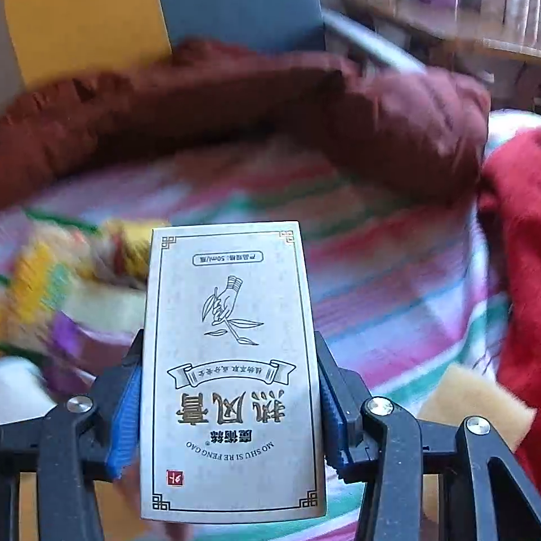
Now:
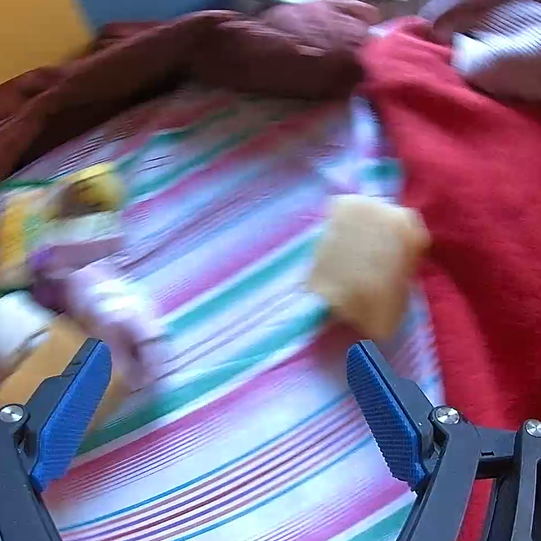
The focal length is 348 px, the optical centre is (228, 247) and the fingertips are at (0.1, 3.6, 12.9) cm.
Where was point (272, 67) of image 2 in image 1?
[387, 150]
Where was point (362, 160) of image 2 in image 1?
[475, 305]
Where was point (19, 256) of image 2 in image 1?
[37, 313]
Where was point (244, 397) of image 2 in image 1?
out of view
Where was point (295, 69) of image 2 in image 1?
[415, 163]
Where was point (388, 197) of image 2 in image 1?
[494, 360]
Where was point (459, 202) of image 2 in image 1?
out of view
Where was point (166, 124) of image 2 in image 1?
[244, 185]
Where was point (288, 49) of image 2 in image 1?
[414, 137]
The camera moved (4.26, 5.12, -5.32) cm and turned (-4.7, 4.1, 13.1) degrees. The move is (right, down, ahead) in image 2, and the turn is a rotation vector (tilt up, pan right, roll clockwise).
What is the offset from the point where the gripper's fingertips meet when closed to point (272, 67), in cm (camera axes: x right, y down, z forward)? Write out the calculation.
In image 1: (387, 150)
Lens distortion: too large to triangulate
Estimated depth: about 28.0 cm
Right of the camera: about 3.9 cm
Down from the camera: about -16.2 cm
Offset = (right, down, depth) - fingertips = (3.9, -16.2, 28.0) - (0.1, 3.6, 12.9) = (3.8, -19.8, 15.1) cm
Would the fingertips close on that exact spot? no
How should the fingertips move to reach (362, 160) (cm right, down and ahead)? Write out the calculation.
In image 1: (475, 305)
Lens distortion: too large to triangulate
Estimated depth: about 24.1 cm
Right of the camera: about 10.1 cm
Down from the camera: about -6.5 cm
Offset = (right, down, depth) - fingertips = (10.1, -6.5, 24.1) - (0.1, 3.6, 12.9) = (10.0, -10.1, 11.2) cm
Would the fingertips close on that exact spot? no
